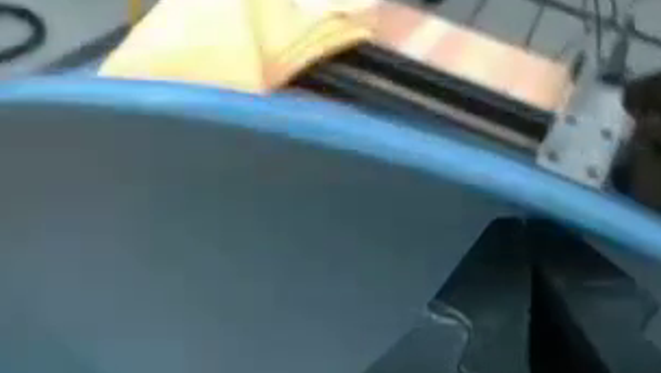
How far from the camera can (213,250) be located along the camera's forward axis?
0.147 metres

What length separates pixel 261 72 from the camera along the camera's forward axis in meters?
0.537

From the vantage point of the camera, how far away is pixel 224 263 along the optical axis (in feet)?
0.488

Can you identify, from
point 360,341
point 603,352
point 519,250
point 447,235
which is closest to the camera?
point 603,352

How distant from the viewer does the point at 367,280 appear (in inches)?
5.44

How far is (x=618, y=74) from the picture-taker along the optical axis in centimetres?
55.9

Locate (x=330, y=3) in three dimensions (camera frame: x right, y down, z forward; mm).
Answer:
(1, -166, 639)

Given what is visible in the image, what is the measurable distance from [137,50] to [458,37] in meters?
0.278

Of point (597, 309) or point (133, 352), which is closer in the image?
point (597, 309)

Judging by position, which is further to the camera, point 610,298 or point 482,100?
point 482,100

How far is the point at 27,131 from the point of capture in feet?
0.435

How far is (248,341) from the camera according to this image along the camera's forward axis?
16.2 cm

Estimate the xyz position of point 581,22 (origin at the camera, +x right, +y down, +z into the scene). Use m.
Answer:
(0.865, -0.565, 2.296)

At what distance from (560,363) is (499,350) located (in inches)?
0.68

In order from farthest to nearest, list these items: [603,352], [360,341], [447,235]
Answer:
[360,341] → [447,235] → [603,352]

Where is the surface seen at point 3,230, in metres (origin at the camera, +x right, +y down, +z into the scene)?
(-0.064, 0.008, 0.156)

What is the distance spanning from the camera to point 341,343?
152 millimetres

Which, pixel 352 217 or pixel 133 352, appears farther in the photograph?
pixel 133 352

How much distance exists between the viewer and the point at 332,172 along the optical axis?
0.120 metres

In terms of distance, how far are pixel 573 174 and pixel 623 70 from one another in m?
0.151

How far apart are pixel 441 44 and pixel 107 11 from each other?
1.735 metres

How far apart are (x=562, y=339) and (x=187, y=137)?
0.073 metres

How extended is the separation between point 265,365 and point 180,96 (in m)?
0.079
